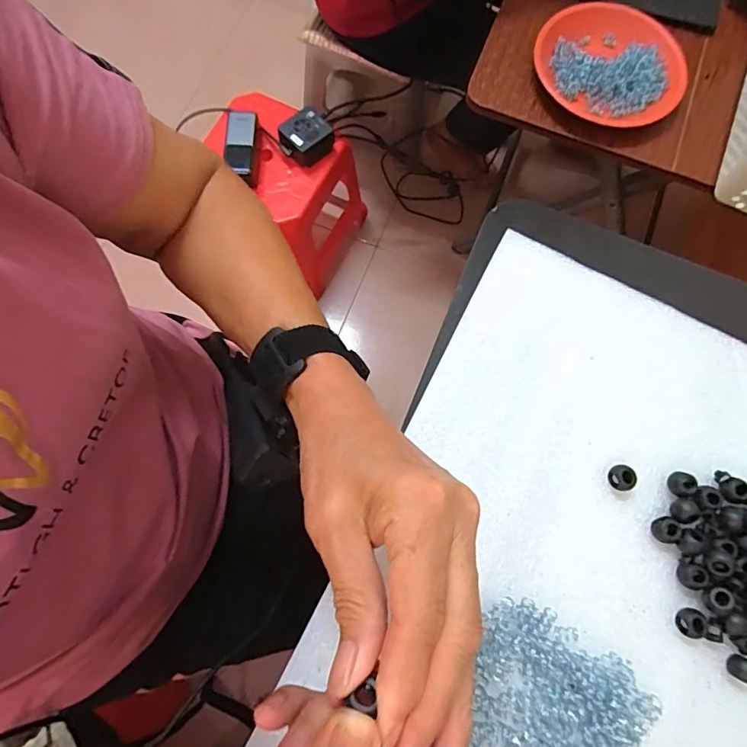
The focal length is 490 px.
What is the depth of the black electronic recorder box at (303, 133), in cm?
89.2
